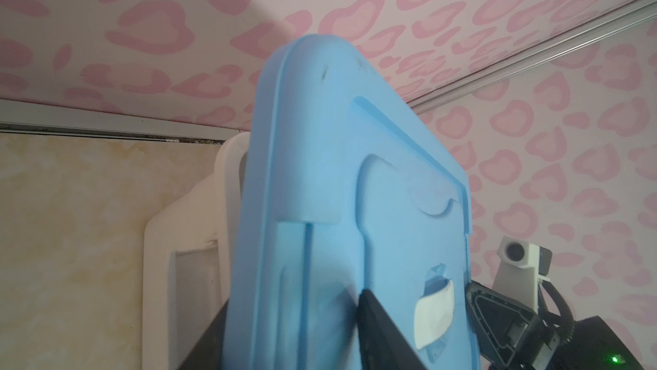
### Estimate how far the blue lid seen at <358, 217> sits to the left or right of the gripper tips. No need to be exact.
1 in right.

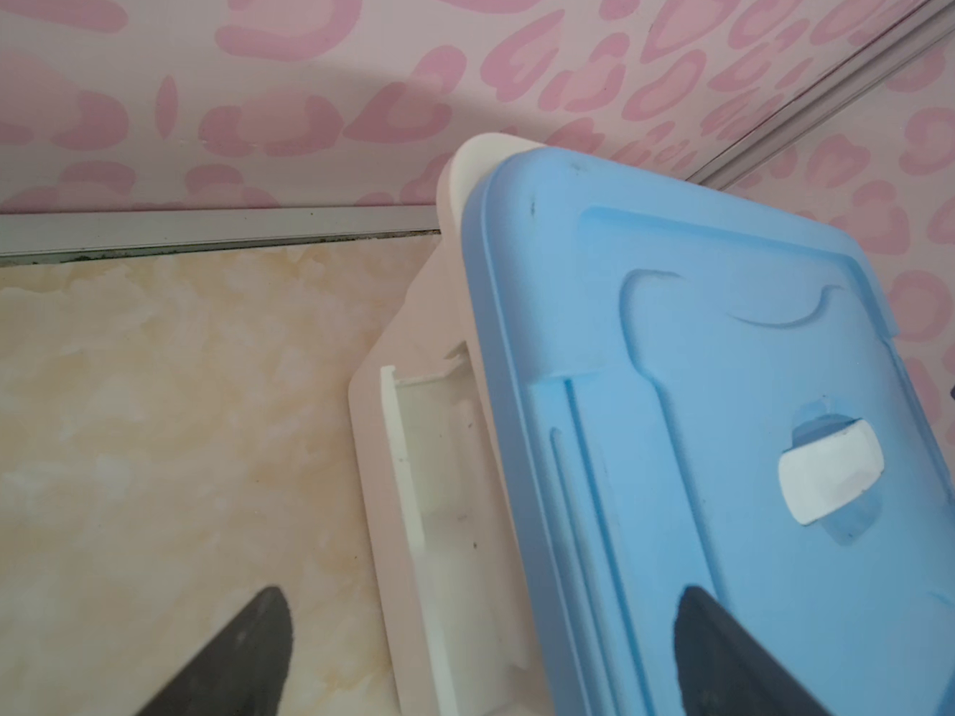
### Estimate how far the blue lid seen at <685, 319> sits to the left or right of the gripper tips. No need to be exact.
3 in right.

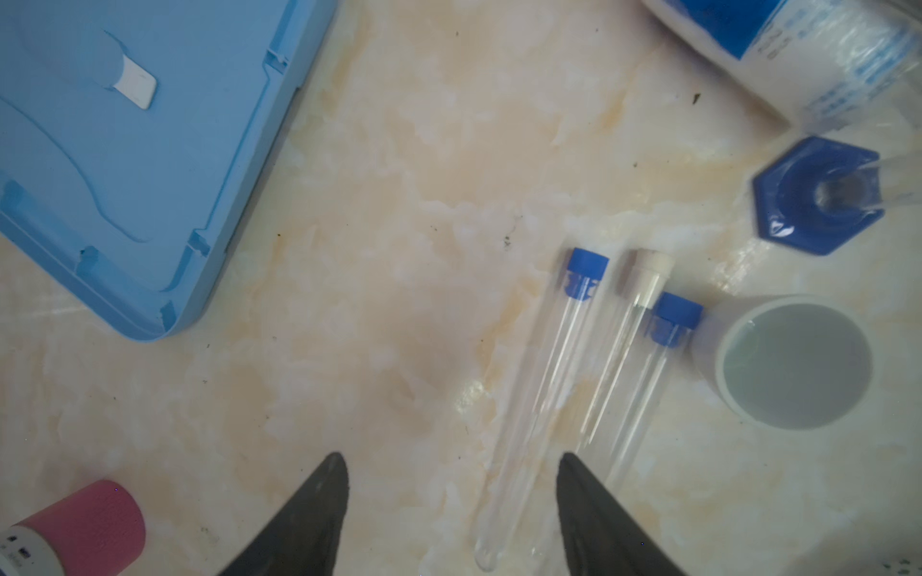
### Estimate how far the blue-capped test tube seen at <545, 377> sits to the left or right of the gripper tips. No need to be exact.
2 in right.

